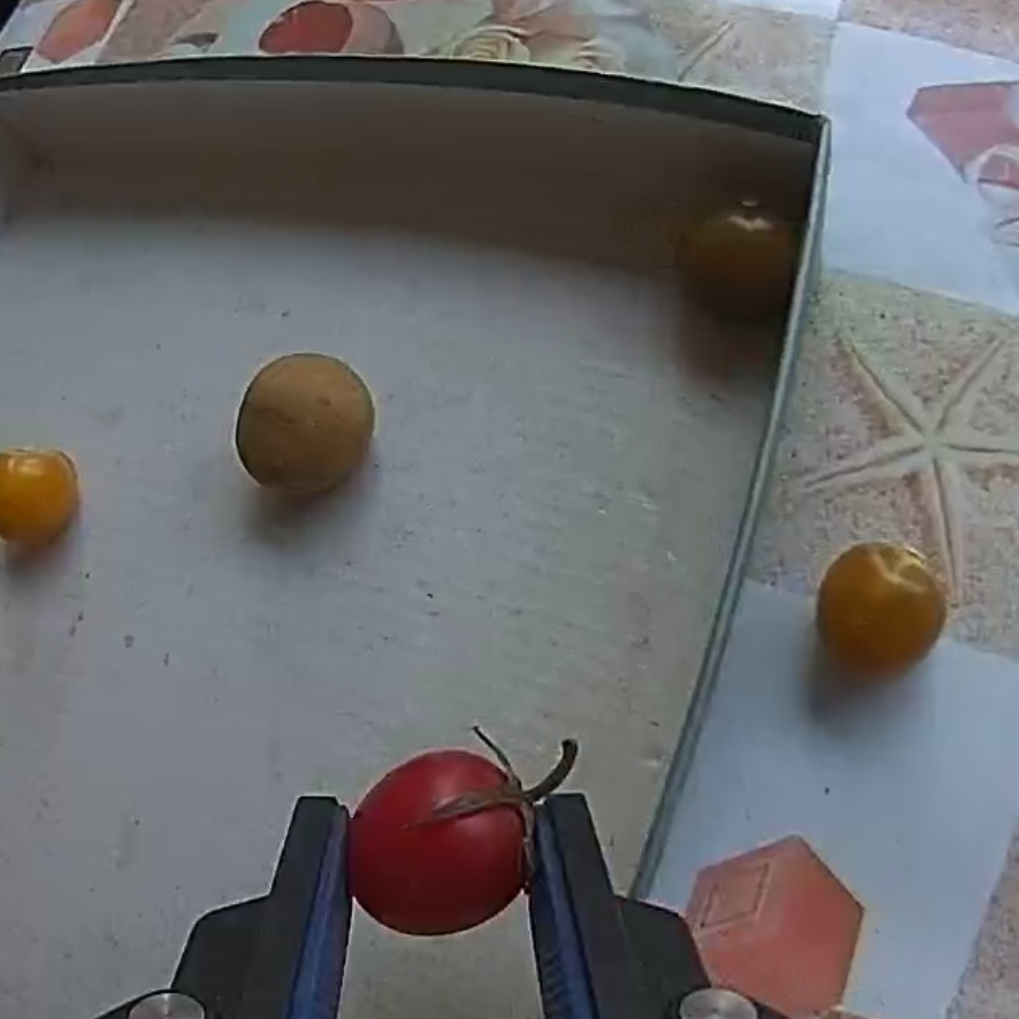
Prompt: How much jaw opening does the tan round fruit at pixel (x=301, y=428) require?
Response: 2.3 centimeters

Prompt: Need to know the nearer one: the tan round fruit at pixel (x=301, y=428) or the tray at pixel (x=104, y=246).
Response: The tan round fruit

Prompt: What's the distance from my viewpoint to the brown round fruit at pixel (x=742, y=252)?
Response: 15.4 centimeters

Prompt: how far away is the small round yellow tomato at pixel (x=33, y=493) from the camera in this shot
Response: 19.1 centimeters

